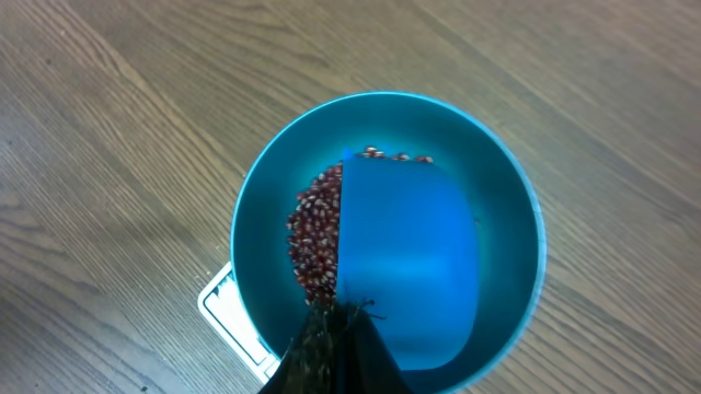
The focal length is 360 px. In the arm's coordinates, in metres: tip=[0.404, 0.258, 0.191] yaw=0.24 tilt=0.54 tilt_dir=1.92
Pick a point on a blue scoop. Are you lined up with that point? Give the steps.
Blue scoop: at (408, 239)
Spot straight below the gripper: (363, 263)
Error right in the image ≈ 0.018 m
Error up in the image ≈ 0.022 m
Image right, in the arm's axes = (cos(yaw), sin(yaw)) = (cos(0.24), sin(0.24)) = (0.971, 0.238)
Image up, in the arm's axes = (-sin(yaw), cos(yaw)) = (-0.238, 0.971)
Move = error right × image right + error up × image up = 0.018 × (0.971, 0.238) + 0.022 × (-0.238, 0.971) = (0.012, 0.026) m
Goal = tip + move = (0.404, 0.258) + (0.012, 0.026) = (0.416, 0.284) m
Length of the move = √(0.012² + 0.026²) = 0.029 m
Lined up (within 0.02 m)? 0.029 ≥ 0.02, so no
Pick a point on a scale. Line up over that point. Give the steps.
Scale: at (220, 304)
Spot straight below the gripper: (363, 263)
Error right in the image ≈ -0.112 m
Error up in the image ≈ -0.033 m
Image right, in the arm's axes = (cos(yaw), sin(yaw)) = (cos(0.24), sin(0.24)) = (0.971, 0.238)
Image up, in the arm's axes = (-sin(yaw), cos(yaw)) = (-0.238, 0.971)
Move = error right × image right + error up × image up = -0.112 × (0.971, 0.238) + (-0.033) × (-0.238, 0.971) = (-0.101, -0.059) m
Goal = tip + move = (0.404, 0.258) + (-0.101, -0.059) = (0.303, 0.199) m
Length of the move = √((-0.101)² + (-0.059)²) = 0.117 m
Lined up to begin with (within 0.02 m)? 0.117 ≥ 0.02, so no
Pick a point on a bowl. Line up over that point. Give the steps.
Bowl: at (395, 120)
Spot straight below the gripper: (363, 263)
Error right in the image ≈ 0.022 m
Error up in the image ≈ 0.094 m
Image right, in the arm's axes = (cos(yaw), sin(yaw)) = (cos(0.24), sin(0.24)) = (0.971, 0.238)
Image up, in the arm's axes = (-sin(yaw), cos(yaw)) = (-0.238, 0.971)
Move = error right × image right + error up × image up = 0.022 × (0.971, 0.238) + 0.094 × (-0.238, 0.971) = (-0.001, 0.097) m
Goal = tip + move = (0.404, 0.258) + (-0.001, 0.097) = (0.403, 0.355) m
Length of the move = √((-0.001)² + 0.097²) = 0.097 m
Lined up to begin with (within 0.02 m)? 0.097 ≥ 0.02, so no
